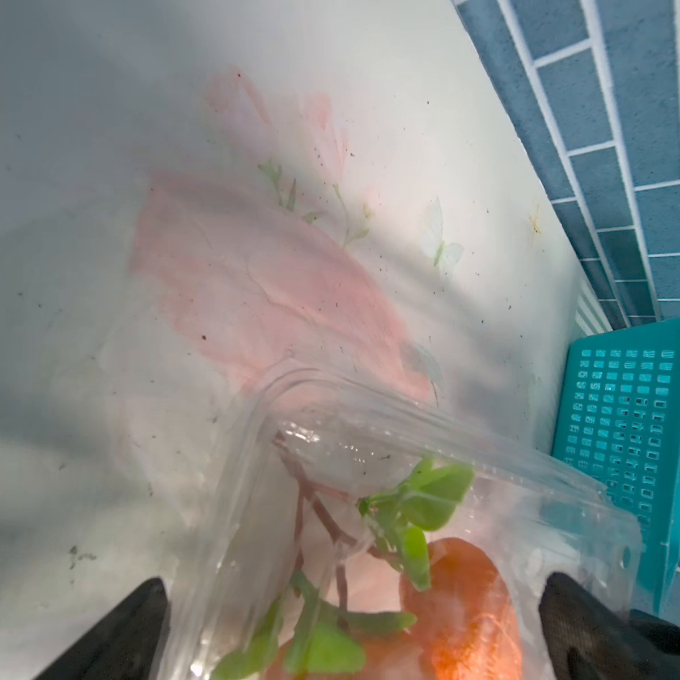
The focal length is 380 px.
> Lateral offset direction of the teal basket at pixel (634, 381) relative to the TCP: left or right?
Right.
> From the fingertips, how far forward (along the gripper axis) is the teal basket at pixel (634, 381)?
About 25.2cm.
